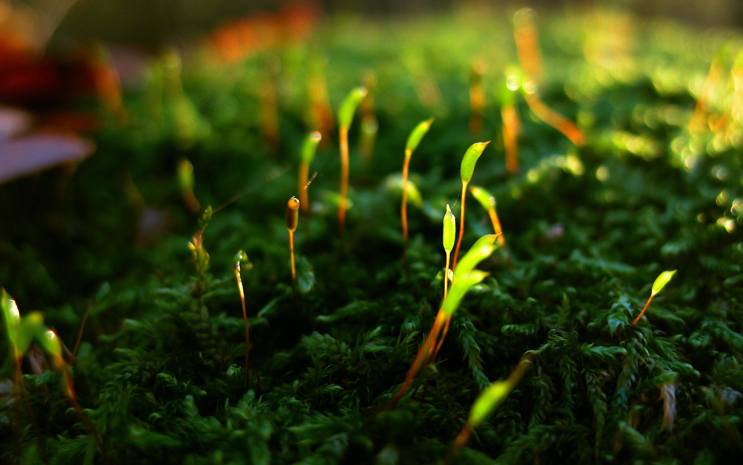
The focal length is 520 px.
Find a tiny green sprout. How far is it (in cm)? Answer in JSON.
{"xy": [446, 312], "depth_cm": 4.2}
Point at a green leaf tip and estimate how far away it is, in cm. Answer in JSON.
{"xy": [496, 393], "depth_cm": 3.4}
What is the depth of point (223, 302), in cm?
6.0
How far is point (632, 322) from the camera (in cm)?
5.3
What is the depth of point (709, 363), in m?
0.05
